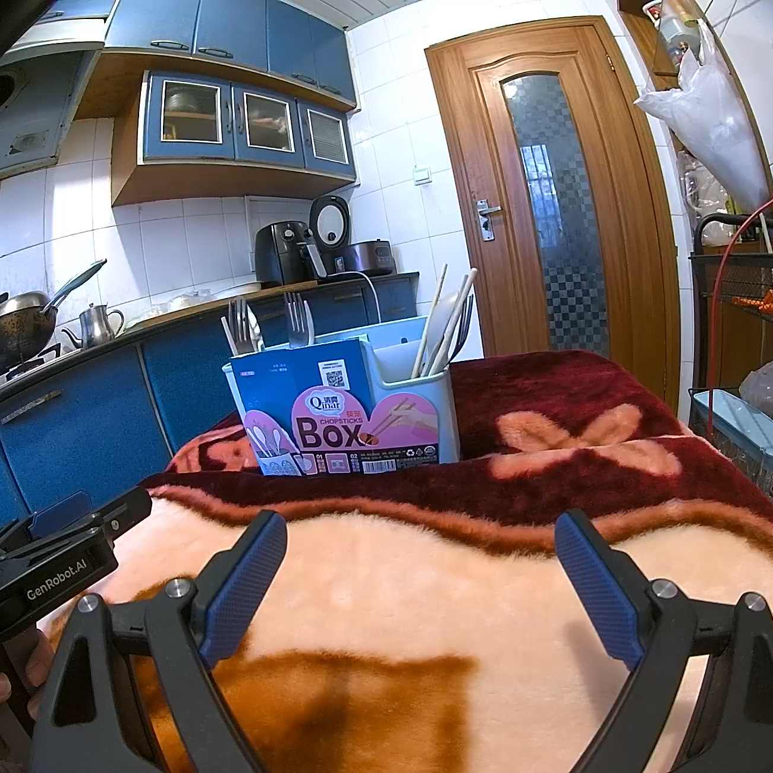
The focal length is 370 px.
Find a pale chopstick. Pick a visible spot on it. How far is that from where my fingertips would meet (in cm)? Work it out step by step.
Where the fingertips would meet: pixel (422, 513), depth ~ 12.9 cm
Pale chopstick: pixel (469, 280), depth ~ 25.6 cm
Ahead = object depth - fingertip depth = 25.6 - 12.9 = 12.7 cm
Right of the fingertips ~ 3.6 cm
Down from the fingertips ~ -13.5 cm
Total distance = sqrt(ahead**2 + right**2 + down**2) = sqrt(12.7**2 + 3.6**2 + (-13.5)**2) = 18.9 cm
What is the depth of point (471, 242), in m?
1.410
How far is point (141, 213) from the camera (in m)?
0.891
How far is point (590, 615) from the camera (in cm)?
8.0
